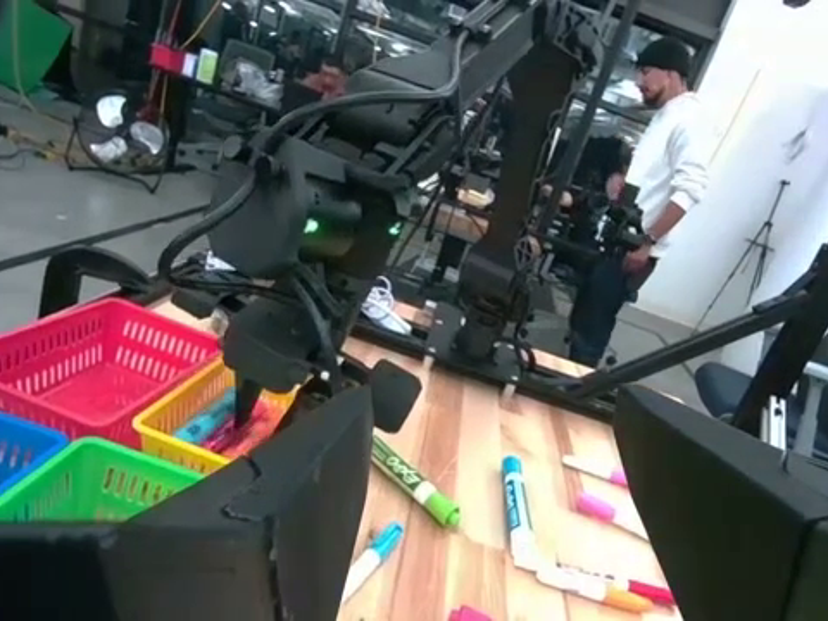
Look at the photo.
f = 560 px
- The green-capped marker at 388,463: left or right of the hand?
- Left.
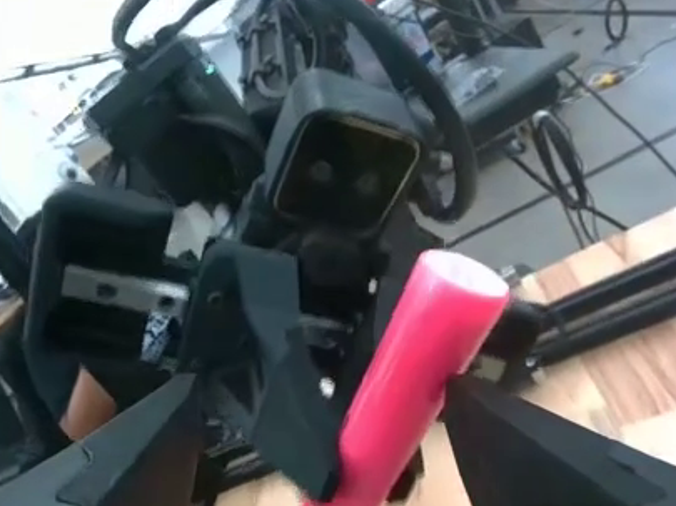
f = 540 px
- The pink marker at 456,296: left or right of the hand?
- Right.
